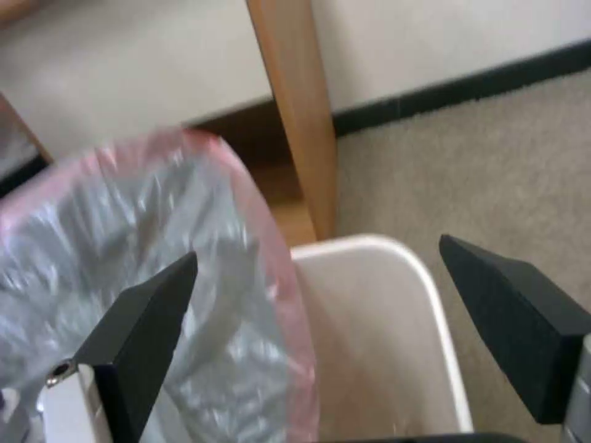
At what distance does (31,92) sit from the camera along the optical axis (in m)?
0.40

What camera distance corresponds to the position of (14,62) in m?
0.37

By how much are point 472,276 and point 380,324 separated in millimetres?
152

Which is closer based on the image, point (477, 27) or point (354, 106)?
point (477, 27)

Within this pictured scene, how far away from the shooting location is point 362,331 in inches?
10.30

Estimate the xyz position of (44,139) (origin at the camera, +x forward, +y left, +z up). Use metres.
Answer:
(0.438, 0.374, 0.093)

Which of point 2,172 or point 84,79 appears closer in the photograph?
point 84,79

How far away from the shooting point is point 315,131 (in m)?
0.52

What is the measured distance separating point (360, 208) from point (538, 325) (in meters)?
0.55

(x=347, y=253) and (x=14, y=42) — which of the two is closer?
(x=347, y=253)

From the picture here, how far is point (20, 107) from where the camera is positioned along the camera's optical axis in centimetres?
41.0

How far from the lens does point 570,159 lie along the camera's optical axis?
20.72 inches

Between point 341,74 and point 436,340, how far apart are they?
594 mm

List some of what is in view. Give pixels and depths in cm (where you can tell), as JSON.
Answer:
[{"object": "bag", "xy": [123, 246]}, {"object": "can", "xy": [381, 307], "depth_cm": 23.4}]

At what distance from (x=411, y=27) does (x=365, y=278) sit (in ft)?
1.79

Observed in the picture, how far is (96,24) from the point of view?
13.24 inches

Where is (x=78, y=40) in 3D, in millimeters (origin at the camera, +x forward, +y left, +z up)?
(349, 257, 162)

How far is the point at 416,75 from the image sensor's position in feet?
2.19
